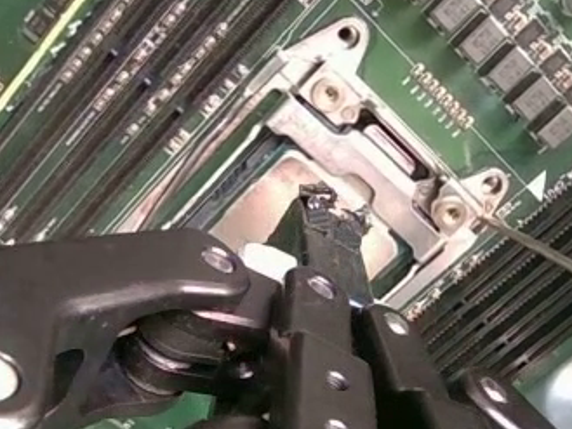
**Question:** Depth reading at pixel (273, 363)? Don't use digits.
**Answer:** four inches

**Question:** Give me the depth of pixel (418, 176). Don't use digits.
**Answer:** seven inches

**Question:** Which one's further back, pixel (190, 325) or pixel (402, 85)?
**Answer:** pixel (402, 85)

